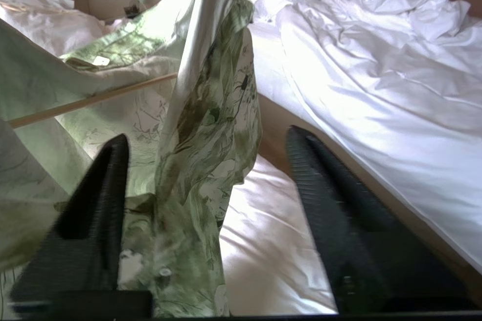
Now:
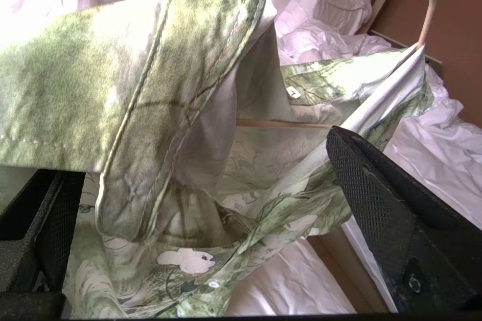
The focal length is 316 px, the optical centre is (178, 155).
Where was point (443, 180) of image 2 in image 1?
[467, 91]
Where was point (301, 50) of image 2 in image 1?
[276, 11]
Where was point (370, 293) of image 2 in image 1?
[426, 237]
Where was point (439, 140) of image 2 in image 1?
[453, 50]
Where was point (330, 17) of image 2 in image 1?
out of view
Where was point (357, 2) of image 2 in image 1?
out of view
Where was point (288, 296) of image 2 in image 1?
[305, 266]
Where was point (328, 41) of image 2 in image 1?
out of view
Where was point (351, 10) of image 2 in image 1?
out of view
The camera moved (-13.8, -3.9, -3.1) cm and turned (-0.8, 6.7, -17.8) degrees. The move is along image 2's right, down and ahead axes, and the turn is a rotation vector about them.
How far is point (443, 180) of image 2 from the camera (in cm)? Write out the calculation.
Match in image 1: (467, 91)
Lens distortion: small
Without the rotation = (467, 91) rotated by (0.8, -6.7, 17.8) degrees = (412, 170)
Parallax in x = 412 − 443 = -31 px
Pixels from centre = 412 − 178 = 234 px
Depth = (focal length × move right − pixels from centre × move ahead) ÷ parallax = (316 × (-13.8) − 234 × (-3.1)) ÷ (-31) = (-4360.8 − (-725.4)) ÷ (-31) = -3635.4 ÷ (-31) = 117.3 cm
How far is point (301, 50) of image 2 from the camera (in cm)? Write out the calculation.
Match in image 1: (276, 11)
Lens distortion: small
Without the rotation = (276, 11) rotated by (0.8, -6.7, 17.8) degrees = (276, 41)
Parallax in x = 276 − 301 = -25 px
Pixels from centre = 276 − 178 = 98 px
Depth = (focal length × move right − pixels from centre × move ahead) ÷ parallax = (316 × (-13.8) − 98 × (-3.1)) ÷ (-25) = (-4360.8 − (-303.8)) ÷ (-25) = -4057 ÷ (-25) = 162.3 cm
